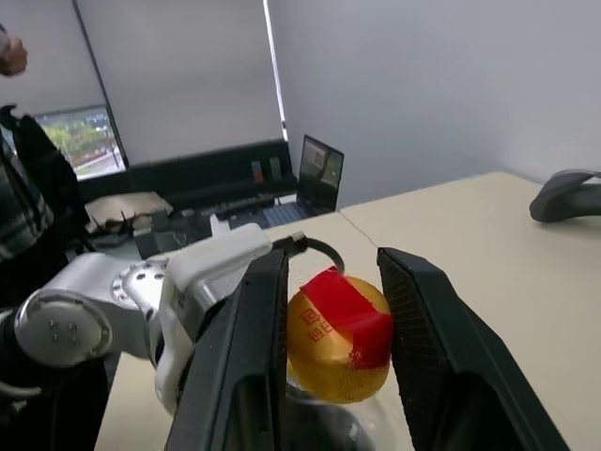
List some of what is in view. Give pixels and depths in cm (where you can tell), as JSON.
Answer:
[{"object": "person", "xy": [20, 206]}, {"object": "yellow cap", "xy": [337, 334], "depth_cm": 8.2}]

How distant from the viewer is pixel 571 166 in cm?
64.4

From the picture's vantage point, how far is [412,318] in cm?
7.5

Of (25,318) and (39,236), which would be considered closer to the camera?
(25,318)

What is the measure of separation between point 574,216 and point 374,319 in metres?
0.628

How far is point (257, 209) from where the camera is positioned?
3.700 ft

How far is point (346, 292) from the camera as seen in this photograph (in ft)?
0.296

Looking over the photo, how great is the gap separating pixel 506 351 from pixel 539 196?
1.975ft

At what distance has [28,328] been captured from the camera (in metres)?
0.234

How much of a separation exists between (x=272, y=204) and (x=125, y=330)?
0.922 m

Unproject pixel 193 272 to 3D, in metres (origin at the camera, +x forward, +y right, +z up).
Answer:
(0.147, -0.041, -0.019)

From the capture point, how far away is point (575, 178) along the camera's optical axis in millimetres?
514

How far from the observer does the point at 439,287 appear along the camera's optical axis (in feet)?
0.245

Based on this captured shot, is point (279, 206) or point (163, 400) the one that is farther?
point (279, 206)

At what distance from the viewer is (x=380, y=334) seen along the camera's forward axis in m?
0.083

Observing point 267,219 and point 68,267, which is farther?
point 267,219

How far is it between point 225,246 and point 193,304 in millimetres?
27

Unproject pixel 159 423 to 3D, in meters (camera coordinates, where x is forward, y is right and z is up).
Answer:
(0.357, -0.135, -0.194)
